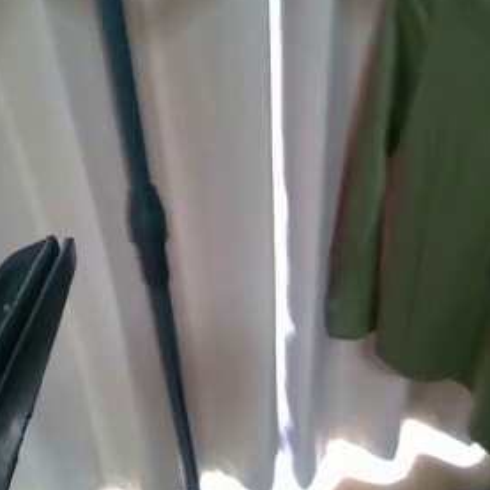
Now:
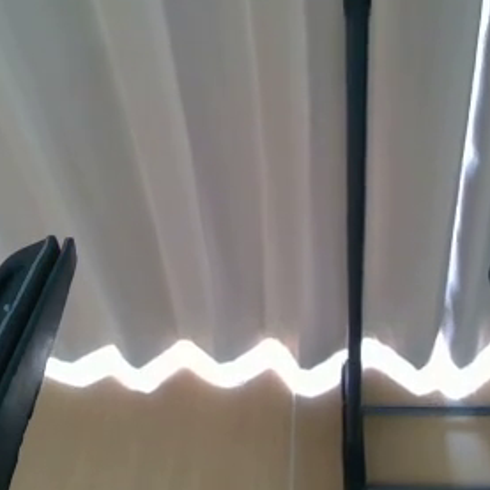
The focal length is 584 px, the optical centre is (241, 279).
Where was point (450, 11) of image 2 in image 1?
[244, 210]
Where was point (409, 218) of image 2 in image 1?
[233, 374]
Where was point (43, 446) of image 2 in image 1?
out of view
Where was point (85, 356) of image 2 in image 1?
out of view
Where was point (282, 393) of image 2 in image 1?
out of view
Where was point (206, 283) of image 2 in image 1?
[32, 463]
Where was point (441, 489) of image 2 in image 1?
out of view
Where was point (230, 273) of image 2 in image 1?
[59, 447]
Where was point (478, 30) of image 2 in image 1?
[273, 225]
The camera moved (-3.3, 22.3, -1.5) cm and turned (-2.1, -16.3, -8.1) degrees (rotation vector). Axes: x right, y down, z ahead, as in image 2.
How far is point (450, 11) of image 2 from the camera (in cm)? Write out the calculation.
Match in image 1: (244, 210)
Lens distortion: small
With the camera's turn undone = (244, 210) rotated by (2.1, 16.3, 8.1) degrees = (427, 198)
Disparity in y = 198 - 11 = 187 px
Pixels from centre = 198 - 279 = -81 px
Depth = (focal length · move down - pixels from centre · move ahead) / disparity = (584 · 22.3 - (-81) · (-1.5)) / 187 = (13023.2 - 121.5) / 187 = 12901.7 / 187 = 69.0 cm
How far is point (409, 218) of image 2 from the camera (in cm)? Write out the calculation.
Match in image 1: (233, 374)
Lens distortion: small
With the camera's turn undone = (233, 374) rotated by (2.1, 16.3, 8.1) degrees = (390, 365)
Disparity in y = 365 - 218 = 147 px
Pixels from centre = 365 - 279 = 86 px
Depth = (focal length · move down - pixels from centre · move ahead) / disparity = (584 · 22.3 - 86 · (-1.5)) / 147 = (13023.2 - (-129)) / 147 = 13152.2 / 147 = 89.5 cm
